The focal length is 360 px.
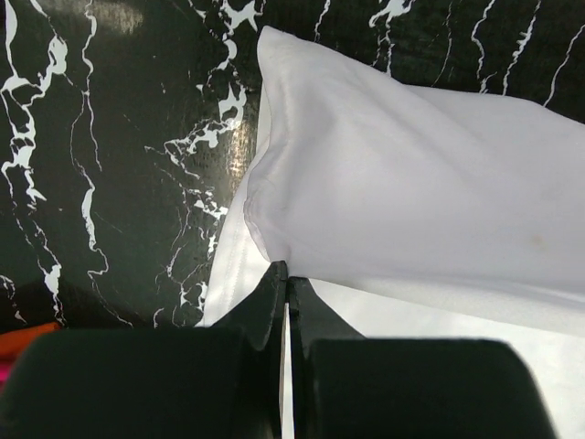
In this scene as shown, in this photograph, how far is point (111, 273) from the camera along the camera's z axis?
0.878 ft

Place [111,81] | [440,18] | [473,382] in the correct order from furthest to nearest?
[111,81] > [440,18] > [473,382]

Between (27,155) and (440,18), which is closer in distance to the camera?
(440,18)

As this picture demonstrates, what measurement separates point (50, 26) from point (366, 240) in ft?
0.725

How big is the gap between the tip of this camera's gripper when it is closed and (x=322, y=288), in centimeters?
10.5

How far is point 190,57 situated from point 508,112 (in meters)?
0.189

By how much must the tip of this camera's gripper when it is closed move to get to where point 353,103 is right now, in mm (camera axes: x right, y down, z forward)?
(35, -85, 47)

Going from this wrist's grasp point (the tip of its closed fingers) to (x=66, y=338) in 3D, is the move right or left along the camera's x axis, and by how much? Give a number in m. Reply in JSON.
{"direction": "left", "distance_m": 0.020}

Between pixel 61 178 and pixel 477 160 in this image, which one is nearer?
pixel 477 160

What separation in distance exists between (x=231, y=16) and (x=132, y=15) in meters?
0.056

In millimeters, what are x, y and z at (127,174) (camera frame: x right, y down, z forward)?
(-110, -32, 235)

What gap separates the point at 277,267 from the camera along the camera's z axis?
0.137m

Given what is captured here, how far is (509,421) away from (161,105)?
0.754 feet

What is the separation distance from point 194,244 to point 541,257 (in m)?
0.229

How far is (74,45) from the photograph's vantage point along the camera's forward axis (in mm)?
205

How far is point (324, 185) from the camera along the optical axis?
0.209 metres

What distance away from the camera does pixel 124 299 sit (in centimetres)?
27.6

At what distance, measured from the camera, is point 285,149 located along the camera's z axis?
0.206 m

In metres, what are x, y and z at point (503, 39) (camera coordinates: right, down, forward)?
(0.115, -0.101, 0.194)

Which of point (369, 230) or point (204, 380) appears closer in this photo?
point (204, 380)

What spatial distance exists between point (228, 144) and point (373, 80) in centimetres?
9.5

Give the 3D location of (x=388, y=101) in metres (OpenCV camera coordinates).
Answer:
(0.053, -0.068, 0.199)

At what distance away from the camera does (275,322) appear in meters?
0.086

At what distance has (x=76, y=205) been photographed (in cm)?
24.6

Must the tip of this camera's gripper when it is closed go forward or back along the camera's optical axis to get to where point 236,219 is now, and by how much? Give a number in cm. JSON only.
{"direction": "forward", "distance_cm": 9.2}

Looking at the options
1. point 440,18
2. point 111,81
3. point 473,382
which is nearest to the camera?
point 473,382

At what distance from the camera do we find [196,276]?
26.5cm
